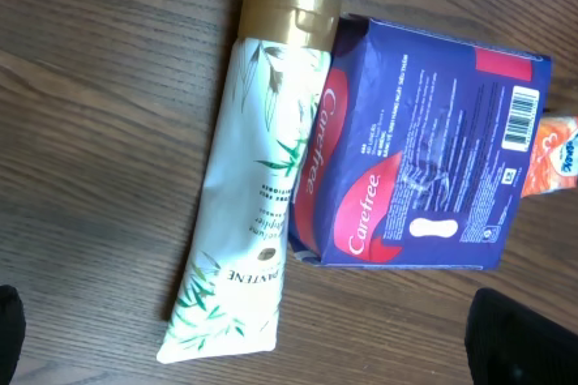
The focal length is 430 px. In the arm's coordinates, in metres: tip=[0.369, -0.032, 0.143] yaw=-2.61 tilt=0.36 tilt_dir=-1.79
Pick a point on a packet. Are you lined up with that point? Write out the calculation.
Packet: pixel (564, 132)
Spot straight below the gripper: (171, 171)
Error right in the picture ≈ 0.240 m
Error up in the picture ≈ 0.020 m
Picture right, in the arm's axes = (cos(yaw), sin(yaw)) = (cos(-2.61), sin(-2.61)) = (-0.862, -0.507)
Picture up, in the arm's axes = (-sin(yaw), cos(yaw)) = (0.507, -0.862)
Move = error right × picture right + error up × picture up = 0.240 × (-0.862, -0.507) + 0.020 × (0.507, -0.862) = (-0.197, -0.139) m
Target = tip + move = (0.369, -0.032) + (-0.197, -0.139) = (0.172, -0.171) m
Length of the move = √((-0.197)² + (-0.139)²) = 0.241 m
Lined up (within 0.02 m)? 0.241 ≥ 0.02, so no
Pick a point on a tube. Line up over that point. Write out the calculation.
Tube: pixel (225, 316)
Spot straight below the gripper: (171, 171)
Error right in the picture ≈ 0.024 m
Error up in the picture ≈ -0.076 m
Picture right, in the arm's axes = (cos(yaw), sin(yaw)) = (cos(-2.61), sin(-2.61)) = (-0.862, -0.507)
Picture up, in the arm's axes = (-sin(yaw), cos(yaw)) = (0.507, -0.862)
Move = error right × picture right + error up × picture up = 0.024 × (-0.862, -0.507) + (-0.076) × (0.507, -0.862) = (-0.059, 0.053) m
Target = tip + move = (0.369, -0.032) + (-0.059, 0.053) = (0.310, 0.021) m
Length of the move = √((-0.059)² + 0.053²) = 0.079 m
Already lined up (within 0.02 m)? 0.079 ≥ 0.02, so no
